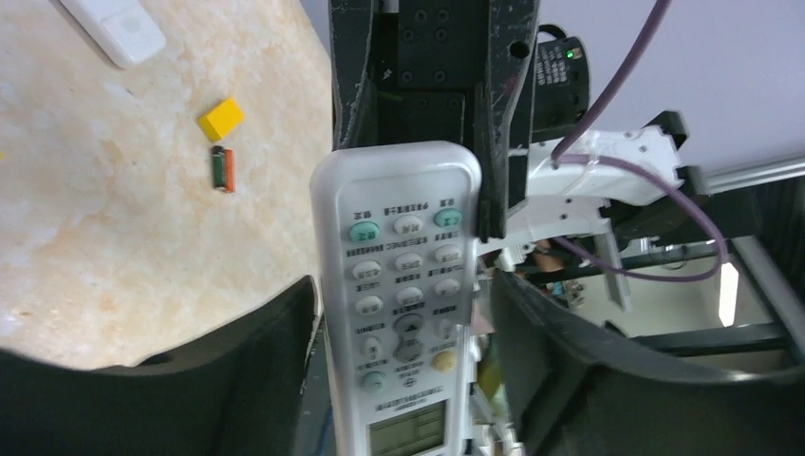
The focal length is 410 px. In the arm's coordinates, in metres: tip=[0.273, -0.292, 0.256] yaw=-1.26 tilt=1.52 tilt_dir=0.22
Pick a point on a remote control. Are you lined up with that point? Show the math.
Remote control: at (392, 192)
Spot straight below the gripper: (47, 366)
Gap right in the image ≈ -0.046 m (measured parallel to the ground, though from here the point appears right of the landing spot)
Gap up in the image ≈ 0.001 m
Image right, in the arm's axes = (cos(yaw), sin(yaw)) = (cos(-1.26), sin(-1.26)) = (0.306, -0.952)
Image up, in the arm's axes = (-sin(yaw), cos(yaw)) = (0.952, 0.306)
Move = gap right * image right + gap up * image up = -0.046 * (0.306, -0.952) + 0.001 * (0.952, 0.306) = (-0.013, 0.044) m
New position = tip + move = (0.273, -0.292) + (-0.013, 0.044) = (0.260, -0.248) m
Distance to move = sqrt((-0.013)^2 + 0.044^2) = 0.046 m
Lined up (within 0.02 m)? 0.046 >= 0.02, so no
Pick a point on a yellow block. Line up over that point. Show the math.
Yellow block: at (222, 119)
Spot straight below the gripper: (47, 366)
Gap right in the image ≈ 0.035 m
Gap up in the image ≈ 0.247 m
Image right, in the arm's axes = (cos(yaw), sin(yaw)) = (cos(-1.26), sin(-1.26)) = (0.306, -0.952)
Image up, in the arm's axes = (-sin(yaw), cos(yaw)) = (0.952, 0.306)
Move = gap right * image right + gap up * image up = 0.035 * (0.306, -0.952) + 0.247 * (0.952, 0.306) = (0.246, 0.042) m
New position = tip + move = (0.273, -0.292) + (0.246, 0.042) = (0.519, -0.250) m
Distance to move = sqrt(0.246^2 + 0.042^2) = 0.250 m
Lined up already (within 0.02 m)? 0.250 >= 0.02, so no
